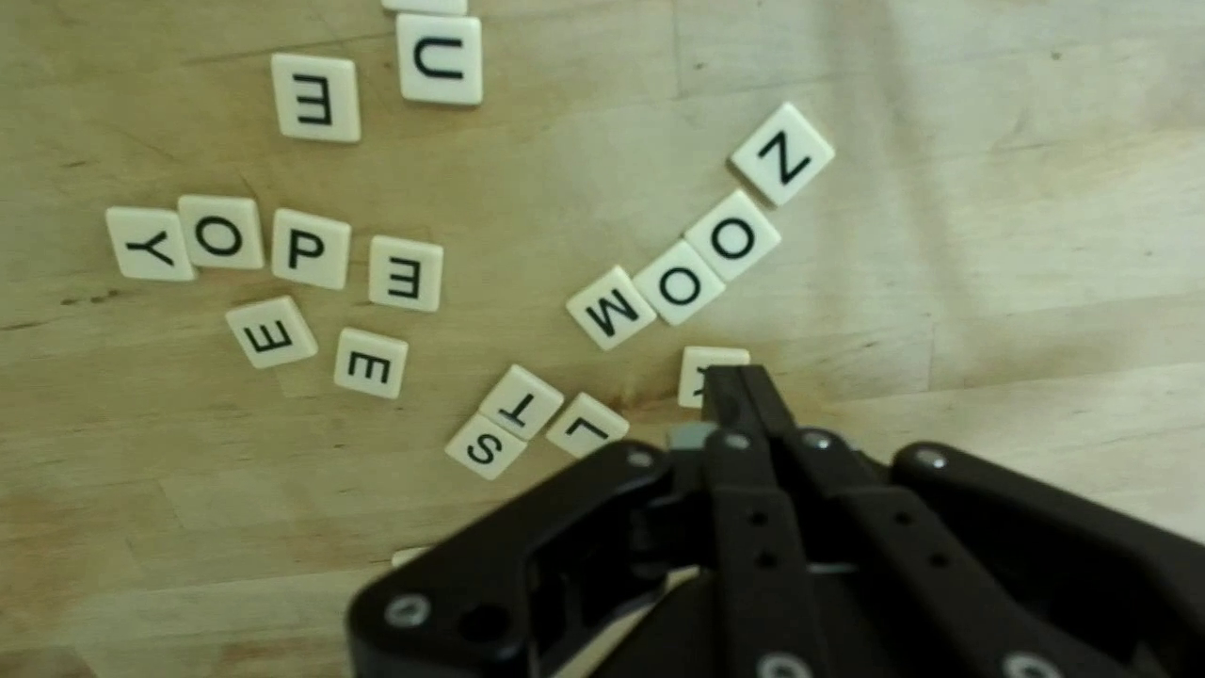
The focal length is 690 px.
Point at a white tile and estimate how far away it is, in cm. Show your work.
Pixel: (779, 158)
Edge pixels: (757, 129), (809, 181)
Size in the image = √((809 - 757)² + (181 - 129)²) = 74 px
Physical size ≈ 1.9 cm
Depth = focal length · physical size / size in the image = 690 · 1.9 / 74 = 17.7 cm
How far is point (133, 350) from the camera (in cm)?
19.8
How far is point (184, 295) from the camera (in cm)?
19.1
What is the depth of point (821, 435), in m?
0.129
